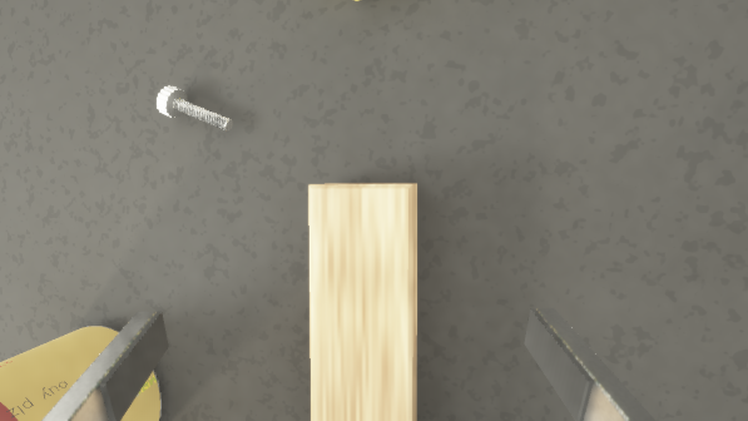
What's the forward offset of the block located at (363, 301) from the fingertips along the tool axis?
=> It's 1.9 cm.
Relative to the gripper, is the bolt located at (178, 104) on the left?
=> yes
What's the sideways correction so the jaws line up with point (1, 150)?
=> It's 20.1 cm left.
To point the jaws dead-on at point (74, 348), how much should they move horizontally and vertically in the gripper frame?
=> Move 12.8 cm left and 5.2 cm down to align with point (74, 348).
